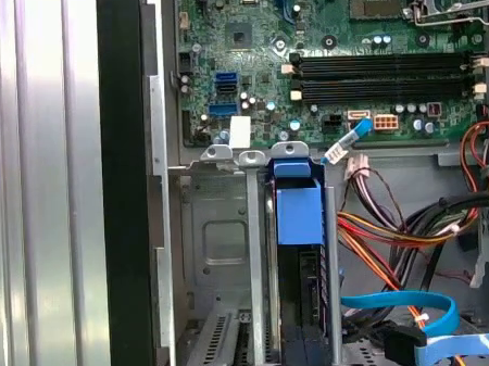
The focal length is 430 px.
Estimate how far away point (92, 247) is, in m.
0.36
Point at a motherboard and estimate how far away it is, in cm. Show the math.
Location: (301, 39)
Edge pixels: (177, 30), (483, 30)
Apparent size = 483 - 177 = 306 px
True size ~ 24.3 cm
Depth = focal length * true size / apparent size = 430 * 24.3 / 306 = 34.1 cm
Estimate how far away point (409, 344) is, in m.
0.16
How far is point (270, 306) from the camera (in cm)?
20.6
